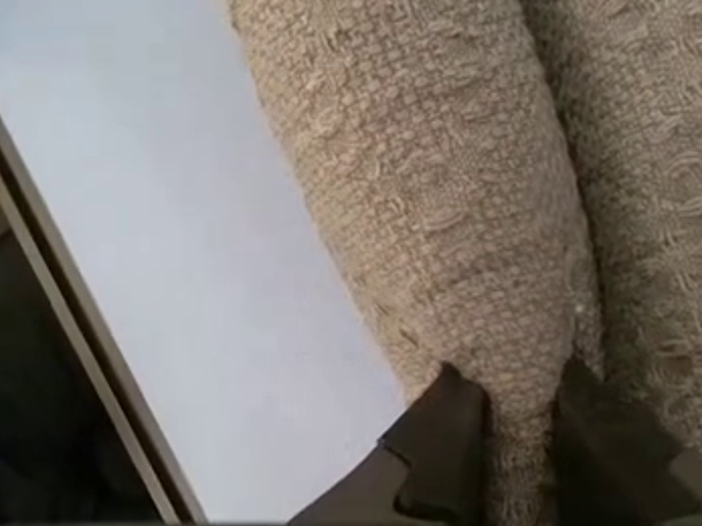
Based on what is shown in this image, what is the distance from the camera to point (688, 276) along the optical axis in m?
0.10

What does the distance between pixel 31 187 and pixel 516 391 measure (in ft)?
0.52

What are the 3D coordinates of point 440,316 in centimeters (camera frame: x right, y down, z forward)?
(1.3, 0.8, 9.3)

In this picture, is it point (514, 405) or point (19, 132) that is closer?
point (514, 405)

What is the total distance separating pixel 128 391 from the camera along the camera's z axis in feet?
0.59

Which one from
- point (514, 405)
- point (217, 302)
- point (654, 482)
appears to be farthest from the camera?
point (217, 302)

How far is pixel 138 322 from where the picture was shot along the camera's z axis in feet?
0.57

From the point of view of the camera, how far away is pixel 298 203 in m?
0.14

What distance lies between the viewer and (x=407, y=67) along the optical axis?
0.09 metres

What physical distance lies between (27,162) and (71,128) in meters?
0.02

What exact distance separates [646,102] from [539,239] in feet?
0.09

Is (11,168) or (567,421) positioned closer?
(567,421)

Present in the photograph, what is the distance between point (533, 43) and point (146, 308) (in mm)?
117

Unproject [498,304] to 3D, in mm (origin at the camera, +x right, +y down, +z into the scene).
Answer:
(21, 6, 91)

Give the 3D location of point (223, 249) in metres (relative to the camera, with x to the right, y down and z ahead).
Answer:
(-0.028, -0.003, 0.156)

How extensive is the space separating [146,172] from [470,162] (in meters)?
0.10

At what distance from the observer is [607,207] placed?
100mm

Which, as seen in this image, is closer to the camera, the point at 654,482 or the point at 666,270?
the point at 654,482

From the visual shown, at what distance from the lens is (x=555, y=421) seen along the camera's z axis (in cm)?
8.8

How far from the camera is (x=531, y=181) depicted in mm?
92

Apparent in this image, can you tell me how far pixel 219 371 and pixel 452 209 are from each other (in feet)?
0.29

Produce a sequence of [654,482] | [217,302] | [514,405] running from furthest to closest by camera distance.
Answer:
[217,302], [514,405], [654,482]

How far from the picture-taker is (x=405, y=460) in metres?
0.07
